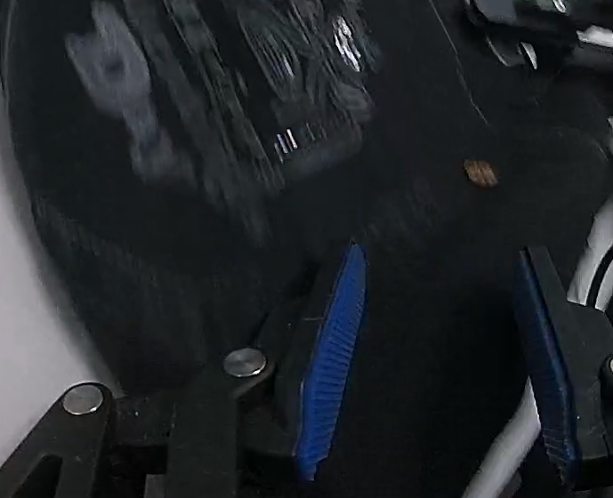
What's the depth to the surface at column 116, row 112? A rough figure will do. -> approximately 11 centimeters
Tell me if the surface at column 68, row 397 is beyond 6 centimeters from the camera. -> yes
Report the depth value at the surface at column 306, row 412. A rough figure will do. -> approximately 8 centimeters
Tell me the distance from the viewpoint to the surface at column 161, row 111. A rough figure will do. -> approximately 12 centimeters
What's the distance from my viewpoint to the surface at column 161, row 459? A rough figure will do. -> approximately 8 centimeters
